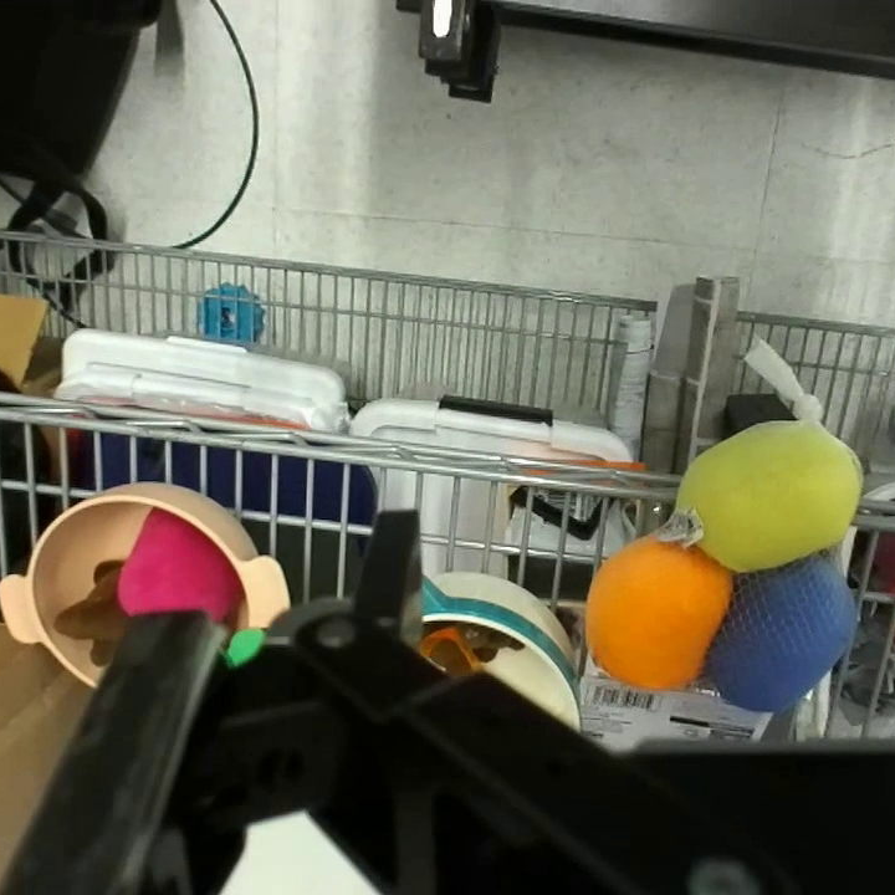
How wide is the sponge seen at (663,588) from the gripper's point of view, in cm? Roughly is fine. 6 cm
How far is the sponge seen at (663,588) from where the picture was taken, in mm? 438 mm
